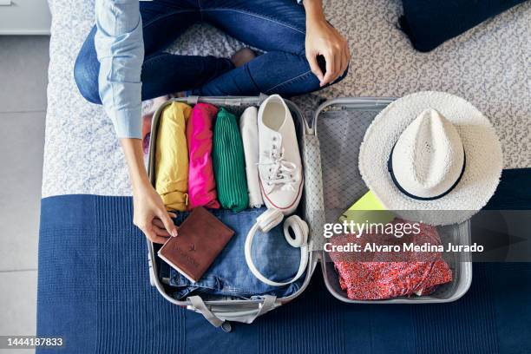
Measured end to end, the white sneaker is approximately 0.3 m.
The estimated width of the suitcase lid is 0.4 m.
From one end to the other, the open suitcase is roughly 0.8 m.
The width of the straw hat is 0.3 m.
Size-wise, of the rolled pink clothing seen at (201, 157) and the suitcase lid, the bigger one is the suitcase lid.
To fit around the white sneaker, the fingers should spread 0.1 m.
